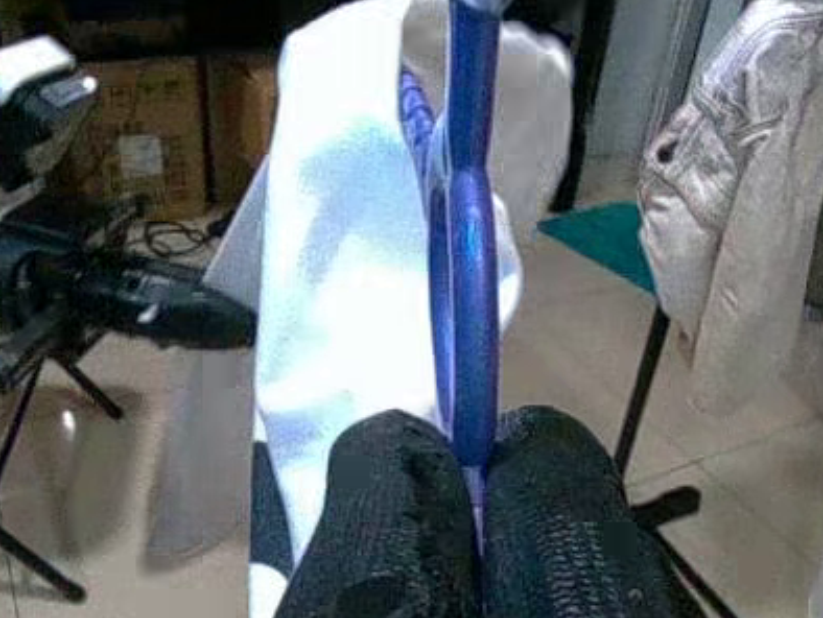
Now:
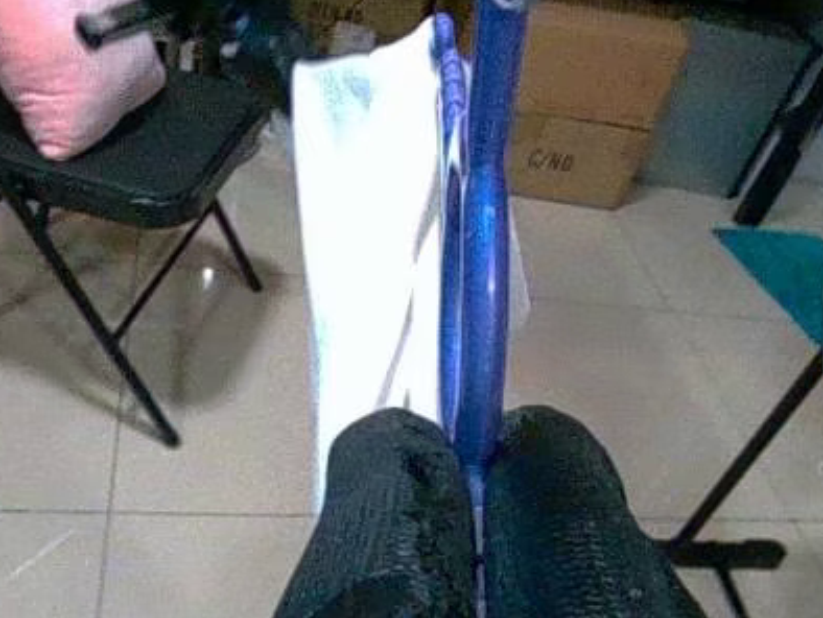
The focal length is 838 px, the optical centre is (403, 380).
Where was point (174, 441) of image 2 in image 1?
[79, 595]
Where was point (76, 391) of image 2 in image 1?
out of view
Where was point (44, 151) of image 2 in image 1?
out of view
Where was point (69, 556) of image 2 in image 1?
out of view
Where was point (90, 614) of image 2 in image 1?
out of view
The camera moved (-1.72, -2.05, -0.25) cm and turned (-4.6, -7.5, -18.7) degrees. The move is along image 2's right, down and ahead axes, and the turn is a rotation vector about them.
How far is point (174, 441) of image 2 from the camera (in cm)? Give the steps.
In image 1: (79, 595)
Lens distortion: small
Without the rotation = (79, 595) rotated by (4.6, 7.5, 18.7) degrees = (163, 427)
Parallax in y = 427 - 441 = -14 px
Pixels from centre = 427 - 380 = 47 px
Depth = (focal length · move down - pixels from centre · move ahead) / parallax = (838 · (-2.05) - 47 · (-0.25)) / (-14) = (-1717.9 - (-11.75)) / (-14) = -1706.15 / (-14) = 121.9 cm
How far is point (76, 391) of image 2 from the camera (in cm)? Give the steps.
In image 1: out of view, so can't triangulate
Depth by eye ≈ 124.0 cm
